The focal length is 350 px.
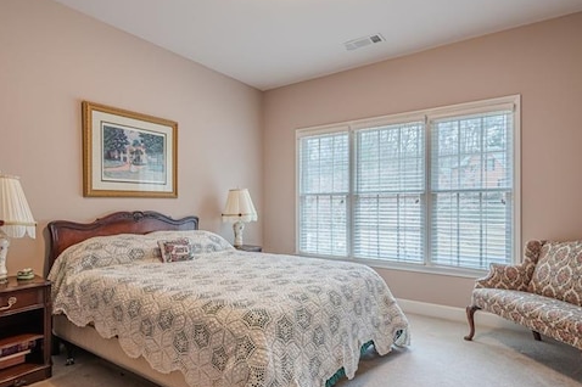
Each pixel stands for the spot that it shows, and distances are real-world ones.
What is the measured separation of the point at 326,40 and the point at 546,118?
2.26 metres

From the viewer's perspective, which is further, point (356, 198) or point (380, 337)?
point (356, 198)

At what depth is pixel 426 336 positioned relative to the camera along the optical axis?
3283mm

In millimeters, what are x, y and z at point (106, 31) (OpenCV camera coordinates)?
(-1775, -1553, 3491)

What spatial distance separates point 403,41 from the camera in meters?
3.86

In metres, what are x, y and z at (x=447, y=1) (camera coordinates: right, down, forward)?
(1.34, -1.63, 3.13)

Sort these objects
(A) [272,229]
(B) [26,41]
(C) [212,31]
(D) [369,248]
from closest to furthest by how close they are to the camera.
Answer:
(B) [26,41]
(C) [212,31]
(D) [369,248]
(A) [272,229]

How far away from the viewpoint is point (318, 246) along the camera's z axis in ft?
15.9

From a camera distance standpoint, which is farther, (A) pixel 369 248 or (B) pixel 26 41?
(A) pixel 369 248

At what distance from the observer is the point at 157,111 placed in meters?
3.91

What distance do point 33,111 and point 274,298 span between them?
261 cm

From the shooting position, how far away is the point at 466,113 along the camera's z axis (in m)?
3.78

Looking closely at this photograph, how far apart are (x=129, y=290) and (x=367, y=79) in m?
3.61

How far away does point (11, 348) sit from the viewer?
2402 mm

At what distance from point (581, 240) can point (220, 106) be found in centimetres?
412

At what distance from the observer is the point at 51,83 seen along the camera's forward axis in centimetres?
307

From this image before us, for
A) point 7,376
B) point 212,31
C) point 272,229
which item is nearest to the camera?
point 7,376

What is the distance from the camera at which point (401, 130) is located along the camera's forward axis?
4.21 m

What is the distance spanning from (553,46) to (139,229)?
14.2ft

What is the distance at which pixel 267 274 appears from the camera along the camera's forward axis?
2536 mm

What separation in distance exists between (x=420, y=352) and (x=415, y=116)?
8.28 feet

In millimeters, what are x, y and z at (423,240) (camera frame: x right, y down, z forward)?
(1508, 544, 4011)

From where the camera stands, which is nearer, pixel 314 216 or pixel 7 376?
pixel 7 376
